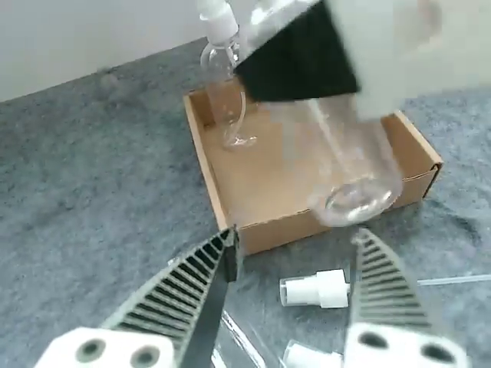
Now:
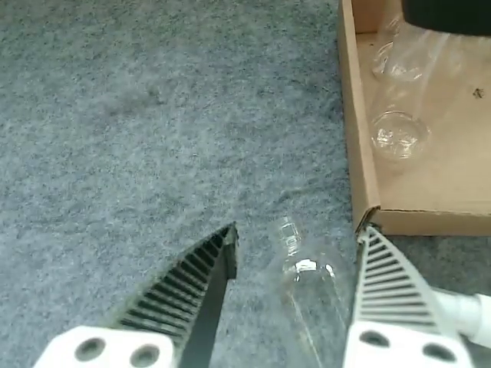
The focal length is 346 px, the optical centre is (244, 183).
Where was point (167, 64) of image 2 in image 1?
[71, 179]
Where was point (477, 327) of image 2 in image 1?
[319, 295]
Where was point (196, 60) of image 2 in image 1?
[94, 171]
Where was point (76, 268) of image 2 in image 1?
[13, 361]
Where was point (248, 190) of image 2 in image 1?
[148, 254]
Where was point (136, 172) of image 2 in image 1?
[54, 268]
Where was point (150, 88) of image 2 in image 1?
[59, 200]
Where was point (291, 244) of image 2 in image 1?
hidden
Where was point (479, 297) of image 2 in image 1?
[317, 273]
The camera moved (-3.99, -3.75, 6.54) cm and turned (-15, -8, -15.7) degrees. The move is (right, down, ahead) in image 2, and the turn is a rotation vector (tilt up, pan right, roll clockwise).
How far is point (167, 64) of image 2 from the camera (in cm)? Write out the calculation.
Same point in image 1: (71, 179)
Lens distortion: small
Without the rotation = (71, 179) rotated by (15, 8, 15.7) degrees = (140, 49)
Shift in x = 140 - 167 = -27 px
Pixels from centre = 140 - 244 = -104 px
Depth = (focal length * move right - pixels from centre * move ahead) / shift = (346 * (-3.99) - (-104) * 6.54) / (-27) = (-1380.54 - (-680.16)) / (-27) = -700.38 / (-27) = 25.9 cm
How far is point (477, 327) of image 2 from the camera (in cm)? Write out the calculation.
Same point in image 1: (319, 295)
Lens distortion: small
Without the rotation = (319, 295) rotated by (15, 8, 15.7) degrees = (345, 226)
Shift in x = 345 - 477 = -132 px
Pixels from centre = 345 - 244 = 101 px
Depth = (focal length * move right - pixels from centre * move ahead) / shift = (346 * (-3.99) - 101 * 6.54) / (-132) = (-1380.54 - 660.54) / (-132) = -2041.08 / (-132) = 15.5 cm
